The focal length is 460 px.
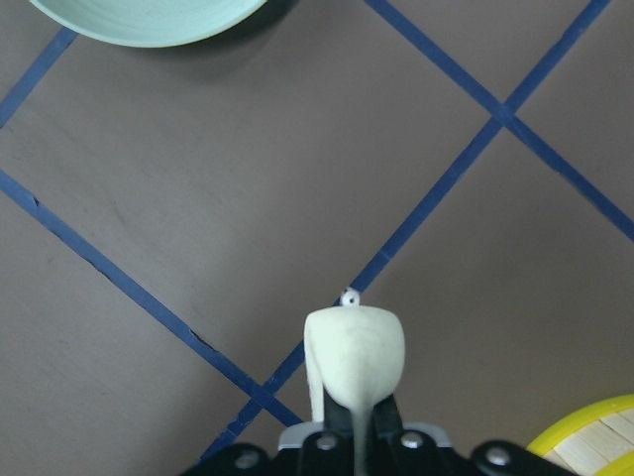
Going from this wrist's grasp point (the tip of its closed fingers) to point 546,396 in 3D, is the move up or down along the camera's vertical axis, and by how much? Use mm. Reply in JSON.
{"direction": "down", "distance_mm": 46}

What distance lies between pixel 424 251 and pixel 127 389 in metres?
0.211

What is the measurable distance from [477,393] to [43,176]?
312 millimetres

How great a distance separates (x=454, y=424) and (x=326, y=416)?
20.4 centimetres

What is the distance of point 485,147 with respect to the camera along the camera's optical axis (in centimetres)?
29.2

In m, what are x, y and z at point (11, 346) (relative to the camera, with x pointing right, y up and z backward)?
(-0.199, -0.070, -0.292)

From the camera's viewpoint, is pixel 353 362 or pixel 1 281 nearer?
pixel 353 362

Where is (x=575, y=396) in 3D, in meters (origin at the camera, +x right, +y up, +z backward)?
(0.167, -0.104, -0.300)

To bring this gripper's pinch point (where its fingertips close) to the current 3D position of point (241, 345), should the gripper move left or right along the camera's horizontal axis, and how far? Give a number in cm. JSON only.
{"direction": "left", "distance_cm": 6.3}

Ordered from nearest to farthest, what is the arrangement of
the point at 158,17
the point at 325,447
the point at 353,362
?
the point at 325,447
the point at 353,362
the point at 158,17

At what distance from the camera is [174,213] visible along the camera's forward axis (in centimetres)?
29.1

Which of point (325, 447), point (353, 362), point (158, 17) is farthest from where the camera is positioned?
point (158, 17)

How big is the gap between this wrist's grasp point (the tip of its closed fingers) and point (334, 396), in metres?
0.024

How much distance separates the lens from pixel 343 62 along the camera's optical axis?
289 millimetres

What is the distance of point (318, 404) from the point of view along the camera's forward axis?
149 mm

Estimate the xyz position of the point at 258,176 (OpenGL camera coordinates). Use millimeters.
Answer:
(-40, 39, -291)

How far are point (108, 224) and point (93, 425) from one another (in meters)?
0.131

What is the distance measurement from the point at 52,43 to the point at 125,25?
0.050m

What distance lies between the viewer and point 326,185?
292mm

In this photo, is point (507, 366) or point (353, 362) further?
point (507, 366)

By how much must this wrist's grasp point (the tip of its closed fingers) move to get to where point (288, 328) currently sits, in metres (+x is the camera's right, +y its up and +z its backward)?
(-0.033, 0.000, -0.135)

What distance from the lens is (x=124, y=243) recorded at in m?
0.291

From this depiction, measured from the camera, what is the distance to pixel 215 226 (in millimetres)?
292

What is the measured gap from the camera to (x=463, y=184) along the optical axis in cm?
29.3

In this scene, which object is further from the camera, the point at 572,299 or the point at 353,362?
the point at 572,299

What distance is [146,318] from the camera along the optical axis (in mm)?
293
